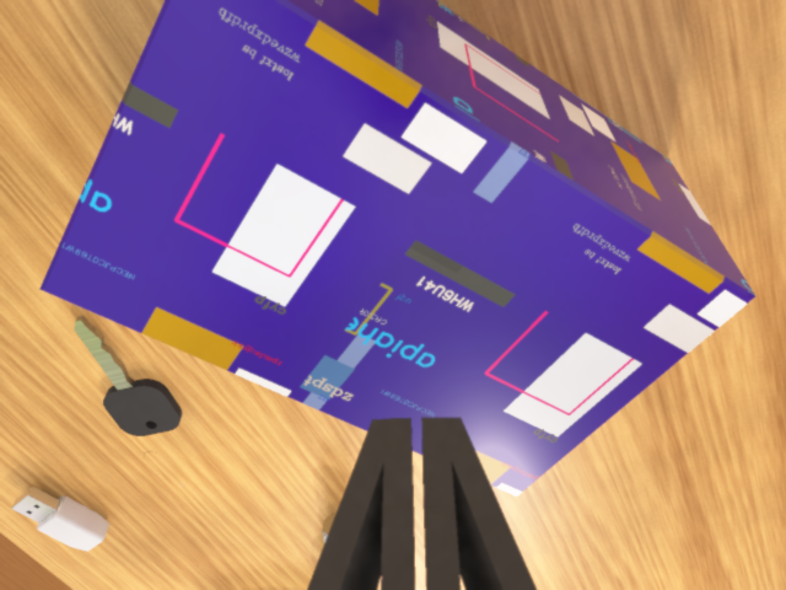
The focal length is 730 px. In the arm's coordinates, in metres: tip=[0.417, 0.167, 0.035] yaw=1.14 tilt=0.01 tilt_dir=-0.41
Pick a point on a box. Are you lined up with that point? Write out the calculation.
Box: pixel (392, 225)
Where the gripper would land: (411, 231)
Error right in the picture ≈ -0.003 m
Error up in the picture ≈ 0.001 m
Picture right, in the arm's axes = (cos(yaw), sin(yaw)) = (cos(1.14), sin(1.14)) = (0.418, 0.909)
Picture up, in the arm's axes = (-sin(yaw), cos(yaw)) = (-0.909, 0.418)
Move = error right × picture right + error up × picture up = -0.003 × (0.418, 0.909) + 0.001 × (-0.909, 0.418) = (-0.002, -0.002) m
New position = tip + move = (0.417, 0.167) + (-0.002, -0.002) = (0.415, 0.165) m
Distance to move = √((-0.002)² + (-0.002)²) = 0.003 m
Lined up (within 0.02 m)? 0.003 < 0.02, so yes
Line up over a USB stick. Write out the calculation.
USB stick: pixel (63, 519)
Where the gripper would land: (411, 231)
Error right in the picture ≈ -0.134 m
Error up in the picture ≈ -0.156 m
Picture right, in the arm's axes = (cos(yaw), sin(yaw)) = (cos(1.14), sin(1.14)) = (0.418, 0.909)
Picture up, in the arm's axes = (-sin(yaw), cos(yaw)) = (-0.909, 0.418)
Move = error right × picture right + error up × picture up = -0.134 × (0.418, 0.909) + (-0.156) × (-0.909, 0.418) = (0.086, -0.187) m
New position = tip + move = (0.417, 0.167) + (0.086, -0.187) = (0.503, -0.020) m
Distance to move = √(0.086² + (-0.187)²) = 0.206 m
Already lined up (within 0.02 m)? 0.206 ≥ 0.02, so no
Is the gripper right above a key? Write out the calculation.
Key: pixel (127, 395)
Where the gripper would land: (411, 231)
Error right in the picture ≈ -0.096 m
Error up in the picture ≈ -0.098 m
Picture right, in the arm's axes = (cos(yaw), sin(yaw)) = (cos(1.14), sin(1.14)) = (0.418, 0.909)
Picture up, in the arm's axes = (-sin(yaw), cos(yaw)) = (-0.909, 0.418)
Move = error right × picture right + error up × picture up = -0.096 × (0.418, 0.909) + (-0.098) × (-0.909, 0.418) = (0.049, -0.128) m
New position = tip + move = (0.417, 0.167) + (0.049, -0.128) = (0.466, 0.039) m
Distance to move = √(0.049² + (-0.128)²) = 0.137 m
Lined up (within 0.02 m)? 0.137 ≥ 0.02, so no
